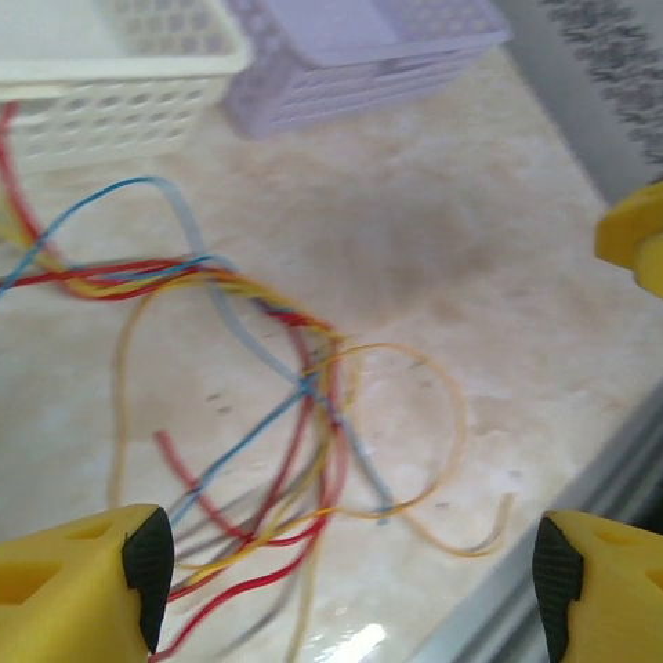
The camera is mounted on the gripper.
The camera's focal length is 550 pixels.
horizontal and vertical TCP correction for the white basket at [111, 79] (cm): left: 10 and up: 7
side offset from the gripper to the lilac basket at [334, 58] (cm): left: 1
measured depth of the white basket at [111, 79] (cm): 22
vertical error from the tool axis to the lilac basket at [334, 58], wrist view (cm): up: 8
